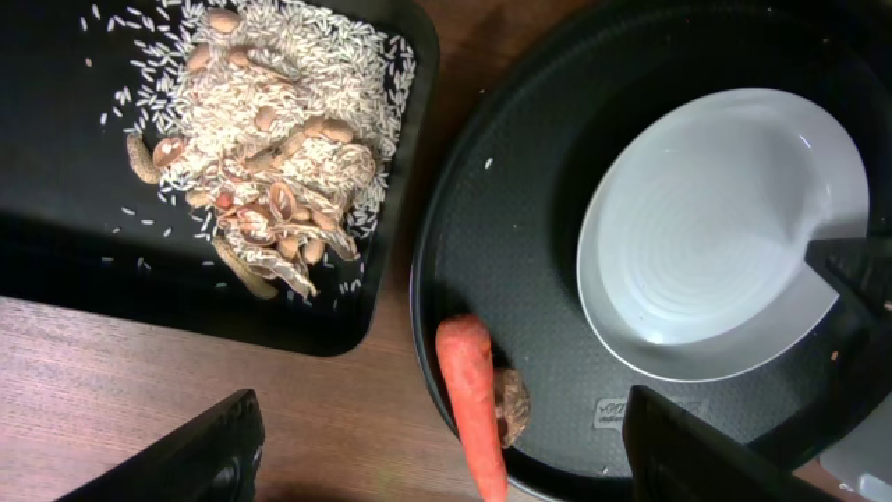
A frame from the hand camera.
<question>how far from the food scraps at (265, 154) are the gripper tips right now</question>
<answer>roughly 0.189 m</answer>
<question>What's the horizontal offset of the brown scrap at (514, 406) from the tool tip in this view?</question>
<answer>right 0.043 m</answer>
<question>Left or right: which way must the jaws travel to line up with the carrot at (471, 405)?</question>
<answer>right</answer>
